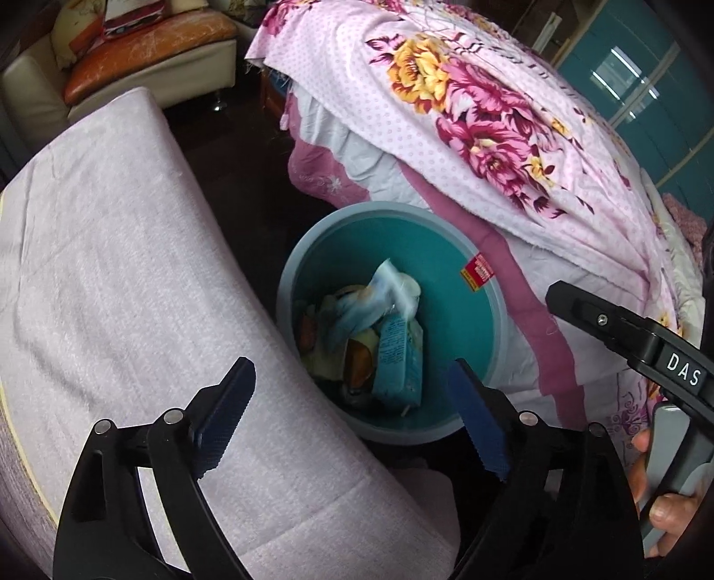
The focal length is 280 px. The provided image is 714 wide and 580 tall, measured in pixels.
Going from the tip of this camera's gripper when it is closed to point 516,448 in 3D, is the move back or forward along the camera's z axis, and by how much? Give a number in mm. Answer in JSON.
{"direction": "back", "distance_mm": 72}

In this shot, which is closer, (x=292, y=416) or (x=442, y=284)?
(x=292, y=416)

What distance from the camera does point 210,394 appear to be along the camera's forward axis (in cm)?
8.2

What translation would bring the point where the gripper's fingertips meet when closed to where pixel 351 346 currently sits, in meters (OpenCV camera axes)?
(0.004, 0.032, 0.200)

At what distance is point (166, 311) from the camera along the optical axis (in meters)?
0.139

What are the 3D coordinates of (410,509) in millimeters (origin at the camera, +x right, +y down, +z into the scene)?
(39, 138, 130)

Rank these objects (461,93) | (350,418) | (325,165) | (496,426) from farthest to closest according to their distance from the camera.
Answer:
(325,165)
(461,93)
(350,418)
(496,426)

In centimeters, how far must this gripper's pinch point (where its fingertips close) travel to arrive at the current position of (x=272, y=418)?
5.3

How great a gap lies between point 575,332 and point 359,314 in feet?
0.916

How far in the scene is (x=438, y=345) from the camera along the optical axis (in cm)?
36.9

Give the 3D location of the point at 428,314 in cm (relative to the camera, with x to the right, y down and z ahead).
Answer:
(11.5, 3.4, 38.6)

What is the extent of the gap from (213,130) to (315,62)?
2.476 ft

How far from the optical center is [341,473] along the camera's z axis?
130 mm

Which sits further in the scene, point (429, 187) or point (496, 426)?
point (429, 187)

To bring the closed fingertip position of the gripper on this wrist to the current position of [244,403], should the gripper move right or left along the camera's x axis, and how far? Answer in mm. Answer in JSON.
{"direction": "left", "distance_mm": 41}

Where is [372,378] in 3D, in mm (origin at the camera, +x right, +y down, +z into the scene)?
(28, 103, 313)

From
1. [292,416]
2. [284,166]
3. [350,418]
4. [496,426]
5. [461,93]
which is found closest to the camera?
[496,426]

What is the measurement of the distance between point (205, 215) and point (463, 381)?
0.625 feet

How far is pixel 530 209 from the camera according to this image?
22.5 centimetres

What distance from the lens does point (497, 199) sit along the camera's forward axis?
0.835 ft

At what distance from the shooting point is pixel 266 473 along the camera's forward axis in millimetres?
121

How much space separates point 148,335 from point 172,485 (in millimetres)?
120

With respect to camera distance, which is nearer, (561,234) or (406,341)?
(561,234)

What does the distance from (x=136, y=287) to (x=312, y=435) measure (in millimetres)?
142

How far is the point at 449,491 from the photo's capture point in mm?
240

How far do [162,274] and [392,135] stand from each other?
0.309 meters

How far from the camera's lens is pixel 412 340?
1.083 feet
